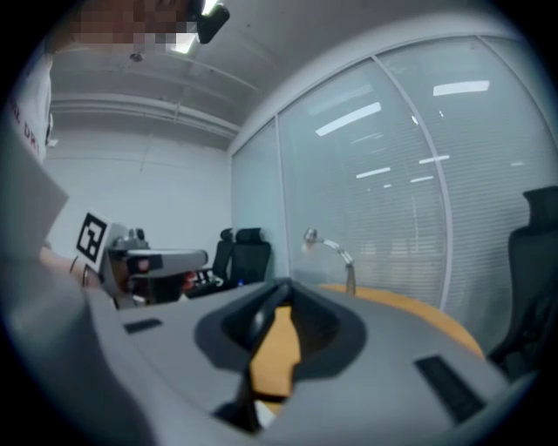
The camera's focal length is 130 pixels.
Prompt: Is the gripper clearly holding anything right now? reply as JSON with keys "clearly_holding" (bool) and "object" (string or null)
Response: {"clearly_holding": false, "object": null}

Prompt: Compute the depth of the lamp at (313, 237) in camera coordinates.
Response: 52 cm

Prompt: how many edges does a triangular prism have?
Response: A triangular prism has nine edges.

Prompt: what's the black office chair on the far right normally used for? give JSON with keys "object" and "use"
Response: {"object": "office chair", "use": "sitting at a desk or table"}

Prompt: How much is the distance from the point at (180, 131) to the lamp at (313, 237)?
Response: 264 cm

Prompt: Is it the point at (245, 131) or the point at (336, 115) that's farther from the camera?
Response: The point at (245, 131)

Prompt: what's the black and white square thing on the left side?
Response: It's a printed fiducial marker, the kind used for visual tracking.

